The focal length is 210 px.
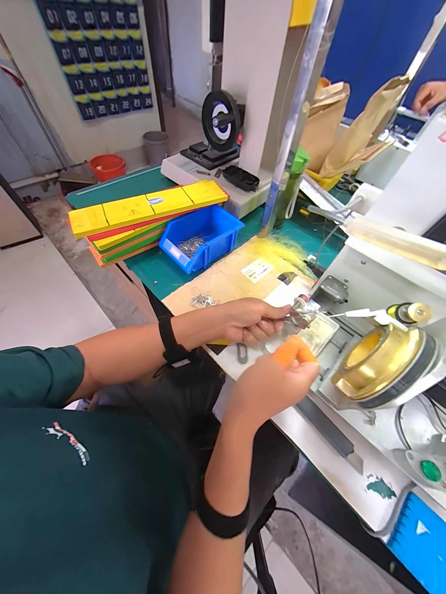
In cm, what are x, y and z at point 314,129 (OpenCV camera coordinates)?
(25.7, -47.1, 57.9)

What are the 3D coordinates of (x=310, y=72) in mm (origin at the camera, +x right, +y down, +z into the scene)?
(129, -334, 306)

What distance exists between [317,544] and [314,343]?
963mm

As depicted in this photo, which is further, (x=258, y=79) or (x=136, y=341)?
(x=258, y=79)

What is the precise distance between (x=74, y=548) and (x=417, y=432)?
47.8cm

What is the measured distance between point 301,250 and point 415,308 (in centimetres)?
38.3

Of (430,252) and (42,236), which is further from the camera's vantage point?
(42,236)

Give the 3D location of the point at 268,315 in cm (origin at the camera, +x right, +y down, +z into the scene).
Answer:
(7.9, 3.1, 35.5)

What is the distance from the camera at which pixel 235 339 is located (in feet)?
1.201

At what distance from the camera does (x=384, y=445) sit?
0.329m

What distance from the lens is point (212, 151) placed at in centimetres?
72.7

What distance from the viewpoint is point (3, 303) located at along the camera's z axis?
4.549 ft

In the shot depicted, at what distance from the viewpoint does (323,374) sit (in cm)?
37.4

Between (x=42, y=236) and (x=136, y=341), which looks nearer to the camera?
(x=136, y=341)

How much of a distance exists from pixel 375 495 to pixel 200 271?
0.510m

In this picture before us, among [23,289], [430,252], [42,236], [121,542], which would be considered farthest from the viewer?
[42,236]

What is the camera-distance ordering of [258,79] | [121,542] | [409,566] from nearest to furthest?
[121,542], [409,566], [258,79]

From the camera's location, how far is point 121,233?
461mm

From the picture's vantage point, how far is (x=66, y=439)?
0.786 feet

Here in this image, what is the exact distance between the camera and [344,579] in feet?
2.364

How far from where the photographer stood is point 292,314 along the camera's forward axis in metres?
0.333

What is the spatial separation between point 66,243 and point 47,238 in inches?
6.80

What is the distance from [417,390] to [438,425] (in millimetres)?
239
